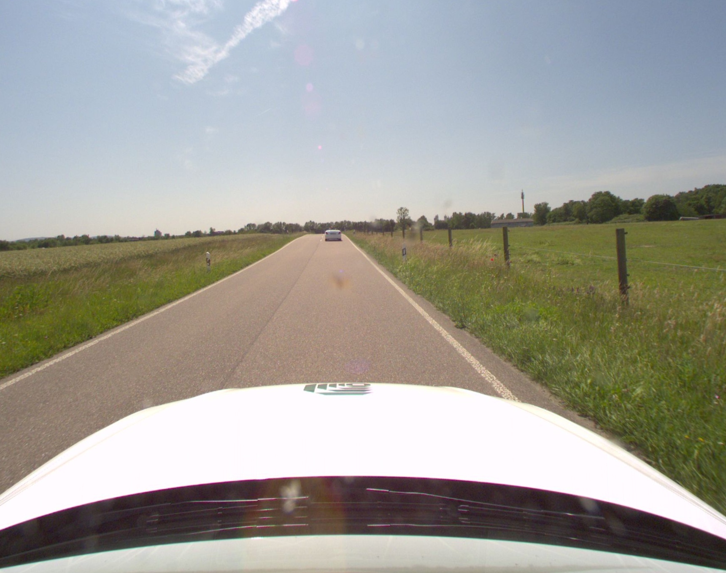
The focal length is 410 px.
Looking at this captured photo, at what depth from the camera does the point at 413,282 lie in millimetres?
10592

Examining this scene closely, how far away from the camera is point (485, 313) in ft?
21.0

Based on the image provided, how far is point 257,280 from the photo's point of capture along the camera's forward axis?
42.1 ft

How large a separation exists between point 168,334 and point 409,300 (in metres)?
4.67

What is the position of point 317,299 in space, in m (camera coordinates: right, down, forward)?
(-1.01, 0.25, 8.84)

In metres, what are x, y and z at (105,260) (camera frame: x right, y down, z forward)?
(-11.86, -1.13, 17.93)

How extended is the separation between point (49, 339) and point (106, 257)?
15.2m

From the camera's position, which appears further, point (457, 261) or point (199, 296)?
point (457, 261)

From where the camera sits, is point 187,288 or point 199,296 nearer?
point 199,296

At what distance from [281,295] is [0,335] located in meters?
5.11

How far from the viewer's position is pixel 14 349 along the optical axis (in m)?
5.33

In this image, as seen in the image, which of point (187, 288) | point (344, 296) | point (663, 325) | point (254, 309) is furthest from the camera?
point (187, 288)

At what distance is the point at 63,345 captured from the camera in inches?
234

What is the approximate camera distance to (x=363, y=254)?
2232 cm

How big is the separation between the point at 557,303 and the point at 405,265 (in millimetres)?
6048

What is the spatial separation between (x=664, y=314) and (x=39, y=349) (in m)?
8.50

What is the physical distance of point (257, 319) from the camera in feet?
22.9

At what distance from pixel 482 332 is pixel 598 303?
7.02 ft

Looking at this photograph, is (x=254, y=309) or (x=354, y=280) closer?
(x=254, y=309)

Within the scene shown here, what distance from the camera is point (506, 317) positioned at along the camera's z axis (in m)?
6.04

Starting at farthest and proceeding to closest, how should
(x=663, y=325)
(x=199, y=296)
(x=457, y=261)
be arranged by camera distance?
(x=457, y=261) → (x=199, y=296) → (x=663, y=325)

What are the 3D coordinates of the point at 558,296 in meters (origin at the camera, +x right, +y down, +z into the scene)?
(3.07, 0.13, 6.85)

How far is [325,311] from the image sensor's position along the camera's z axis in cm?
760
